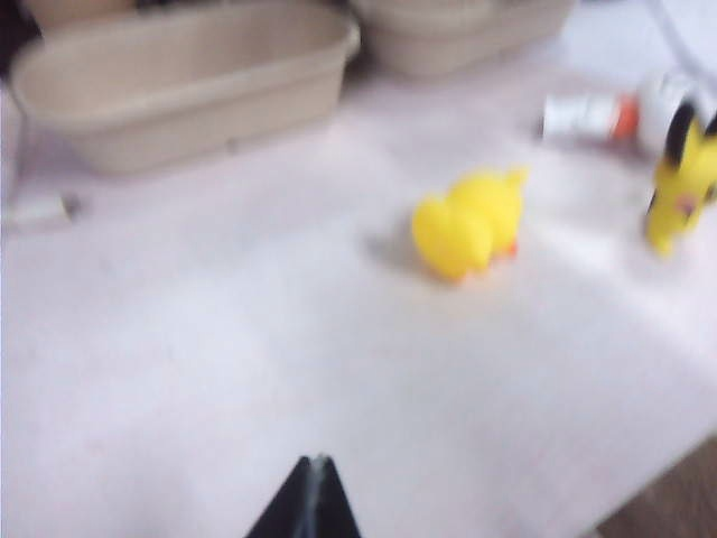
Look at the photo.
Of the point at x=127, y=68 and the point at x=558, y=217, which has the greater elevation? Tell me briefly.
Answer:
It's the point at x=127, y=68.
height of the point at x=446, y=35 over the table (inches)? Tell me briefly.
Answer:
It's 1.5 inches up.
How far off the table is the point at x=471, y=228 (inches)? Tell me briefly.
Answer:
It's 1.3 inches up.
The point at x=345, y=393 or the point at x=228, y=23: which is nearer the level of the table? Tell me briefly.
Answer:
The point at x=345, y=393 is lower.
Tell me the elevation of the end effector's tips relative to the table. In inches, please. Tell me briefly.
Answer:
I'd estimate 2.9 inches.
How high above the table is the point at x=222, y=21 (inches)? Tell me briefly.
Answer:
Its height is 1.6 inches.
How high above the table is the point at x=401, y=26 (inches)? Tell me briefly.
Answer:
It's 1.7 inches up.
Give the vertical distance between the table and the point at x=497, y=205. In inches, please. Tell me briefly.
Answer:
It's 1.4 inches up.
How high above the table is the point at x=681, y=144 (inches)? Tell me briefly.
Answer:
Its height is 2.1 inches.
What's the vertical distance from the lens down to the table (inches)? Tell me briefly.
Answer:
It's 6.7 inches up.
